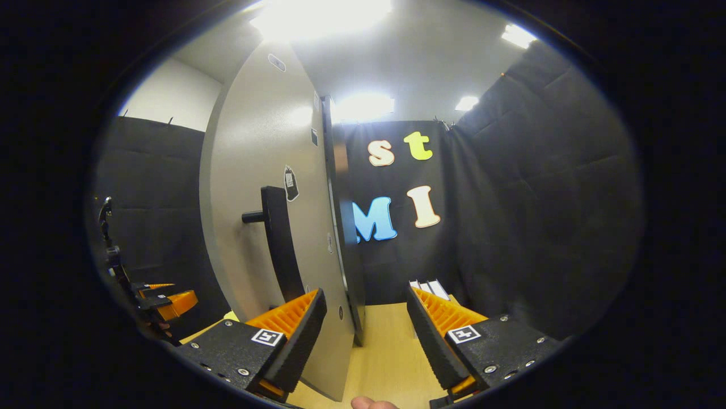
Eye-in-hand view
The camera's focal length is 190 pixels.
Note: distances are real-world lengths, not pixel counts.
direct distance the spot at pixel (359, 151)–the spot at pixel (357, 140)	14.0 centimeters
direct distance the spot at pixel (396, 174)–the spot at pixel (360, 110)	86.5 centimeters
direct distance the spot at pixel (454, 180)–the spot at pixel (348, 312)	106.5 centimeters
